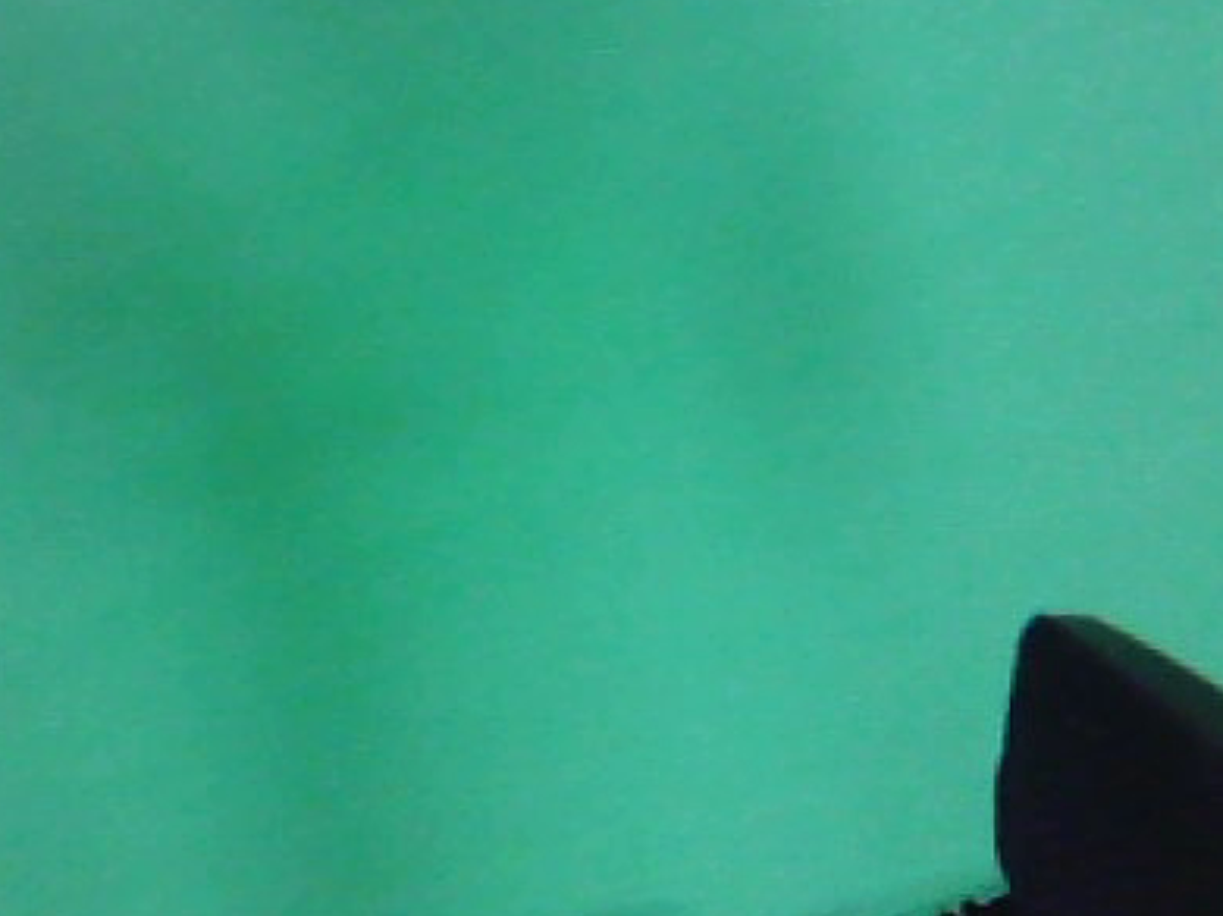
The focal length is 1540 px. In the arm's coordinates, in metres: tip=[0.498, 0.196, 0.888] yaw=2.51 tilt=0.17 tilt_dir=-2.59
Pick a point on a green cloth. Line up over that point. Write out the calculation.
Green cloth: pixel (384, 280)
Going straight down, the gripper lands at: (329, 353)
Error right in the image ≈ 0.009 m
Error up in the image ≈ 0.013 m
Image right, in the arm's axes = (cos(yaw), sin(yaw)) = (cos(2.51), sin(2.51)) = (-0.807, 0.590)
Image up, in the arm's axes = (-sin(yaw), cos(yaw)) = (-0.590, -0.807)
Move = error right · image right + error up · image up = 0.009 · (-0.807, 0.590) + 0.013 · (-0.590, -0.807) = (-0.015, -0.005) m
Target = tip + move = (0.498, 0.196) + (-0.015, -0.005) = (0.483, 0.191) m
Length of the move = √((-0.015)² + (-0.005)²) = 0.016 m
Lined up already (within 0.02 m)? 0.016 < 0.02, so yes
